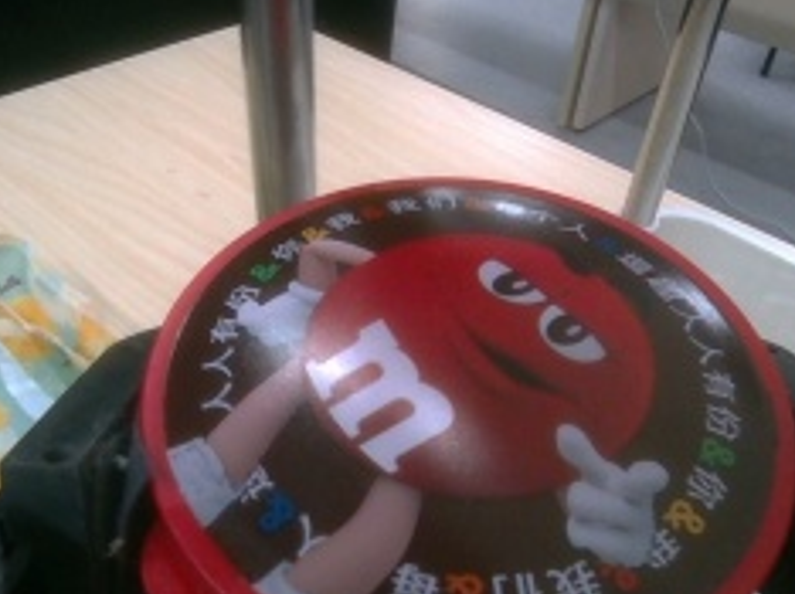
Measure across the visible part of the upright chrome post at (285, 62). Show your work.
Physical size: about 1.1 cm
Edges: (246, 64), (313, 62)
Apparent size = sqrt((313 - 246)^2 + (64 - 62)^2) = 67 px
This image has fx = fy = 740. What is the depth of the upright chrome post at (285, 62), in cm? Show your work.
Depth = focal length * physical size / apparent size = 740 * 1.1 / 67 = 12.1 cm
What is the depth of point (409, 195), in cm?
9.7
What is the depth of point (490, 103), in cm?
191.8
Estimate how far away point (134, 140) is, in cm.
45.4
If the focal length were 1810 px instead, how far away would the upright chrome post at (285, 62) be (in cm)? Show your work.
Depth = focal length * physical size / apparent size = 1810 * 1.1 / 67 = 29.7 cm
